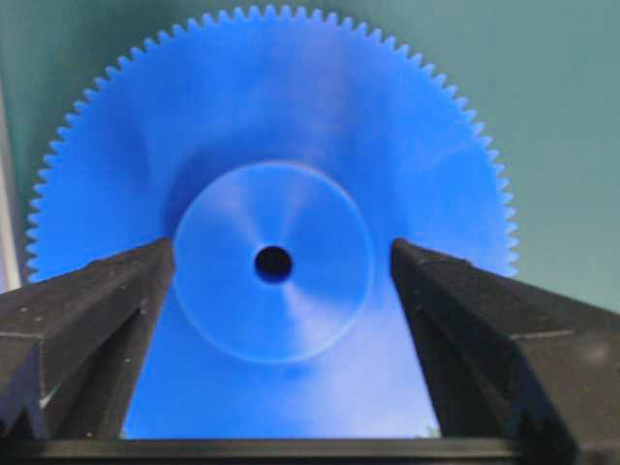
- What distance separates the surface at (523, 87) from the camera in centimetres?
= 20.5
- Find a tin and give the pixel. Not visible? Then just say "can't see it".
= can't see it
- Locate a large gear with one point. Not visible? Then just say "can't see it".
= (271, 173)
